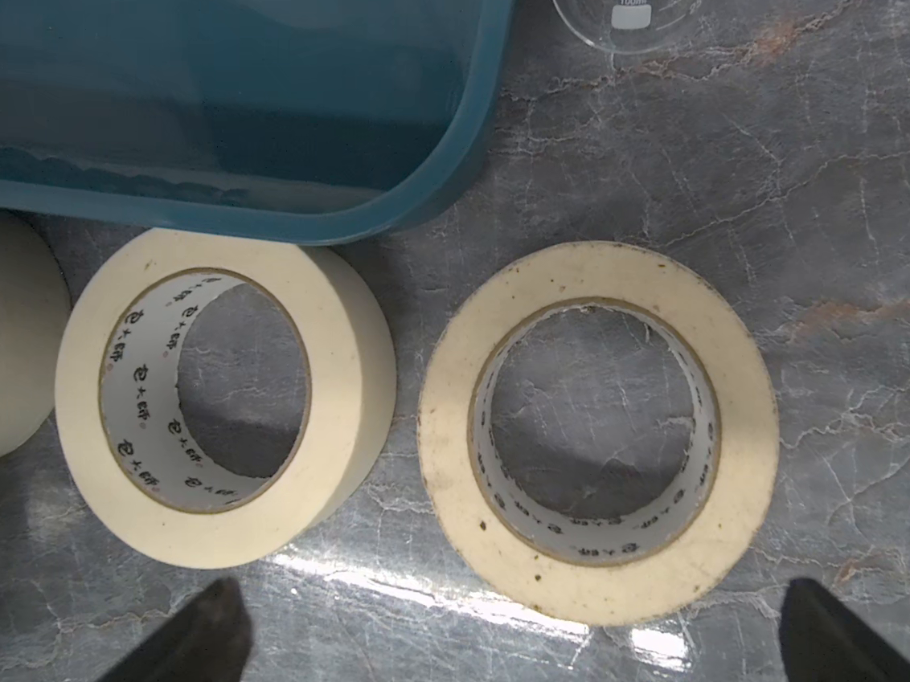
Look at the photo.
Prompt: aim check on the lone roll at (597, 430), tolerance 30mm
Reply YES or NO.
Response: NO

